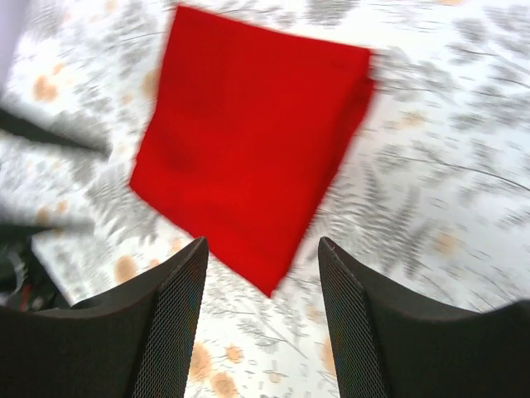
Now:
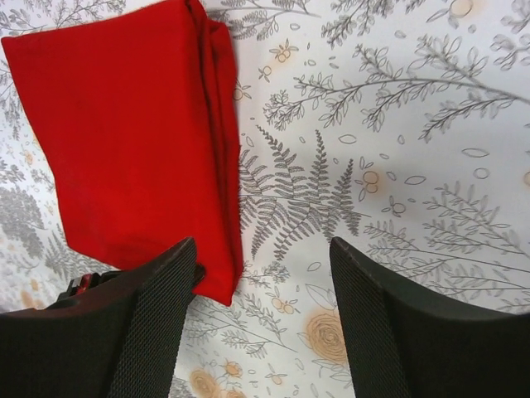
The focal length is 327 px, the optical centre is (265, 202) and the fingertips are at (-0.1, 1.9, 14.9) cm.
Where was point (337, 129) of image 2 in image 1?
[433, 192]
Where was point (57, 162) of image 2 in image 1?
[163, 115]
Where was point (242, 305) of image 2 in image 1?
[273, 300]
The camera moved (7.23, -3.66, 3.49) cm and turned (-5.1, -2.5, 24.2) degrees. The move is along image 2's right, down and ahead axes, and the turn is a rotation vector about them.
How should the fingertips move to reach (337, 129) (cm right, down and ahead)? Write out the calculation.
In image 1: (433, 192)
Lens distortion: small
Without the rotation = (433, 192) rotated by (5.1, 2.5, -24.2) degrees = (428, 89)
Shift in x = 428 - 337 = 91 px
Pixels from centre = 428 - 265 = 163 px
Depth = (focal length · move right - pixels from centre · move ahead) / shift = (327 · 7.23 - 163 · 3.49) / 91 = (2364.21 - 568.87) / 91 = 1795.34 / 91 = 19.7 cm
Right of the camera = (x - centre x) · depth / focal length = (337 - 265) · 19.7 / 327 = 4.3 cm
Down from the camera = (y - centre y) · depth / focal length = (129 - 202) · 19.7 / 327 = -4.4 cm
From the fingertips = (right, down, depth) - fingertips = (4.3, -4.4, 19.7) - (-0.1, 1.9, 14.9) = (4.4, -6.3, 4.8) cm
If I closed now, would that point be between the fingertips? no
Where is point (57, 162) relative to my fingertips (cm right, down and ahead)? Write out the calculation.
In image 1: (163, 115)
Lens distortion: small
Without the rotation = (163, 115) rotated by (5.1, 2.5, -24.2) degrees = (143, 133)
Shift in x = 143 - 57 = 86 px
Pixels from centre = 143 - 265 = -122 px
Depth = (focal length · move right - pixels from centre · move ahead) / shift = (327 · 7.23 - (-122) · 3.49) / 86 = (2364.21 - (-425.78)) / 86 = 2789.99 / 86 = 32.4 cm
Right of the camera ≈ -20.9 cm
Down from the camera ≈ -4.1 cm
From the fingertips = (right, down, depth) - fingertips = (-20.9, -4.1, 32.4) - (-0.1, 1.9, 14.9) = (-20.8, -6.0, 17.5) cm
If I closed now, would that point be between the fingertips? no
